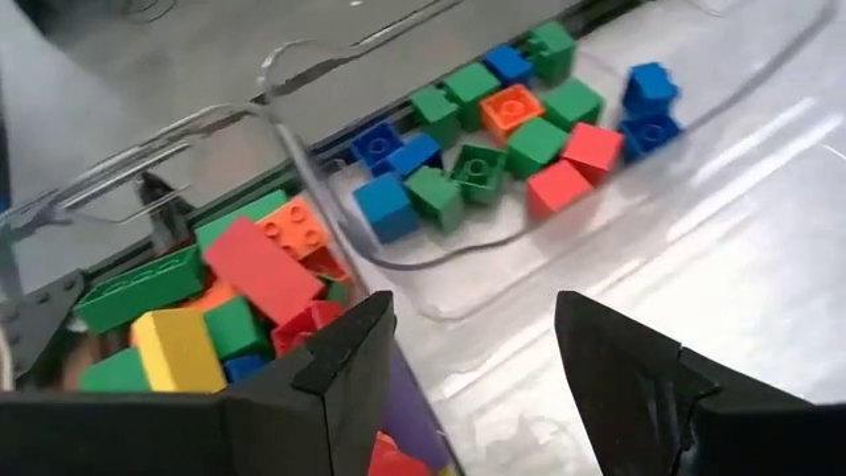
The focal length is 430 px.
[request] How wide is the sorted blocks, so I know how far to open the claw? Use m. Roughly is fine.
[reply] The sorted blocks has a width of 0.04 metres.
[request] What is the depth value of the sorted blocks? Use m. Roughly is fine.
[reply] Along the camera's viewing axis, the sorted blocks is 0.30 metres out.
